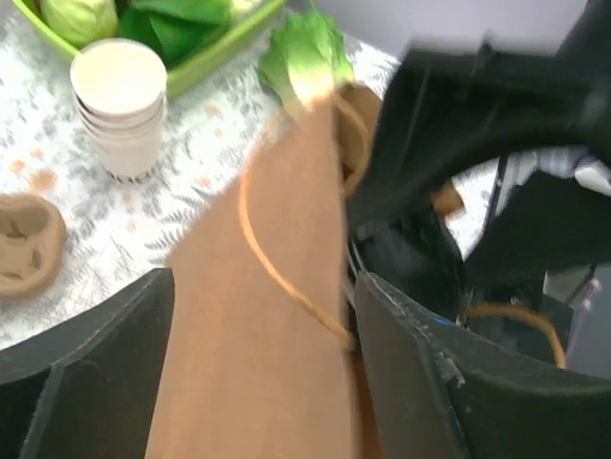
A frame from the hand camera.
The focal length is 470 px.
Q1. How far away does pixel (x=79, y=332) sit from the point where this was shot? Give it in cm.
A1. Roughly 8.9 cm.

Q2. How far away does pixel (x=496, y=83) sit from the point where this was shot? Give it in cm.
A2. Roughly 15.8 cm.

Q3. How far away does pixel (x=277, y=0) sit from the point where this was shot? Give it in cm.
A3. Roughly 65.8 cm.

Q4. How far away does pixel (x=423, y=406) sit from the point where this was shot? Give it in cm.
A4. Roughly 8.9 cm.

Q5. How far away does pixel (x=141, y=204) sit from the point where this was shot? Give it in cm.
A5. Roughly 55.3 cm.

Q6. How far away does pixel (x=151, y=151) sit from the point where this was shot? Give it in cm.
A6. Roughly 49.9 cm.

